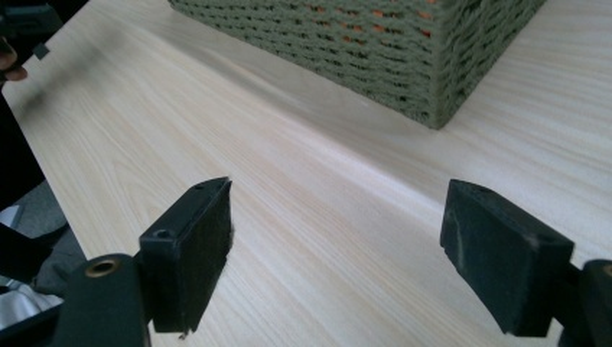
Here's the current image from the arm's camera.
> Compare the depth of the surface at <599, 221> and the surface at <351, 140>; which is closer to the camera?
The closer one is the surface at <599, 221>.
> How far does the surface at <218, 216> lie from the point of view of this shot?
Looks like 8.6 cm.
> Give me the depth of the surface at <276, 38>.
Close to 26.3 cm.
